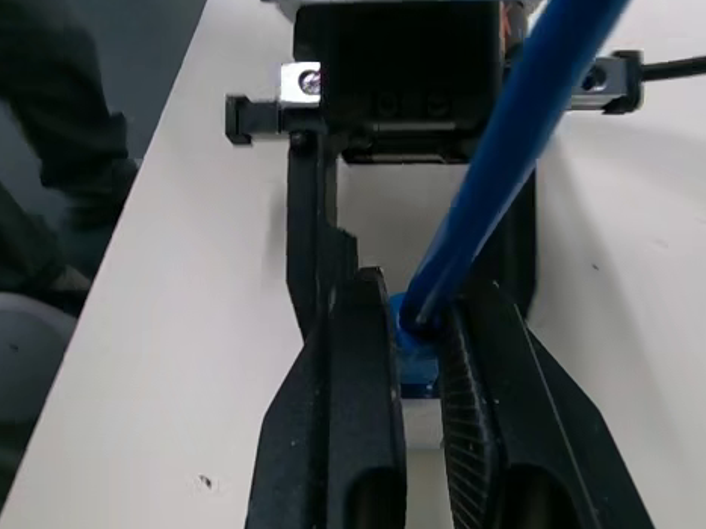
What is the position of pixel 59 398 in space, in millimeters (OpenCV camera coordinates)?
(-78, 36, 159)

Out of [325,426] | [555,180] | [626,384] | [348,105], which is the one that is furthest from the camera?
[555,180]

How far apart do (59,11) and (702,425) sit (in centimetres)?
89.1

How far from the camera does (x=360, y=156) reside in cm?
13.9

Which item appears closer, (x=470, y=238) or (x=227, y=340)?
(x=470, y=238)

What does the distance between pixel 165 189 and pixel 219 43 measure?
82mm

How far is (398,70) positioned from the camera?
114 mm

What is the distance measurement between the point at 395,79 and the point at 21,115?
2.997 ft

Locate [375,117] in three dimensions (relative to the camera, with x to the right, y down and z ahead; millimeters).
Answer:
(4, -29, 117)

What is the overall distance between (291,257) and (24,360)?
23.1cm

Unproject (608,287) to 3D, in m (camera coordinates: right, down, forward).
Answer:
(0.074, 0.007, 0.173)

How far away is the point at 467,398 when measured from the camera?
7.1 cm

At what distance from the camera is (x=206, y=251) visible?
18.2 cm

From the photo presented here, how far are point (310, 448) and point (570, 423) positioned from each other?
28mm

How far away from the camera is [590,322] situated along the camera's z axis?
0.549ft

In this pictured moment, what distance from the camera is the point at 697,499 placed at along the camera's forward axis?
140 millimetres

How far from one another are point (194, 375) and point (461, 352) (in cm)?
10.4

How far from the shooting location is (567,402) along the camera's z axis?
6.7cm

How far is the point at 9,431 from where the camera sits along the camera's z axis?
278 mm

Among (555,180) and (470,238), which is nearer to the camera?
(470,238)

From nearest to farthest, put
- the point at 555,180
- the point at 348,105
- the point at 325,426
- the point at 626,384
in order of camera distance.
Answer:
the point at 325,426, the point at 348,105, the point at 626,384, the point at 555,180

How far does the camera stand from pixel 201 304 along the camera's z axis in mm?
172

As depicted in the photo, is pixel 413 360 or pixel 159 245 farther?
pixel 159 245
